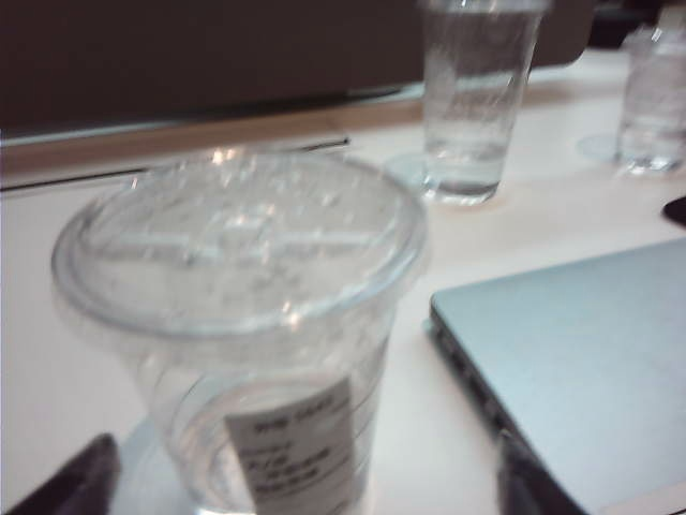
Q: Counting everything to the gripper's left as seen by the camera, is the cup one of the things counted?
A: no
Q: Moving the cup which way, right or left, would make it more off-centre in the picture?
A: right
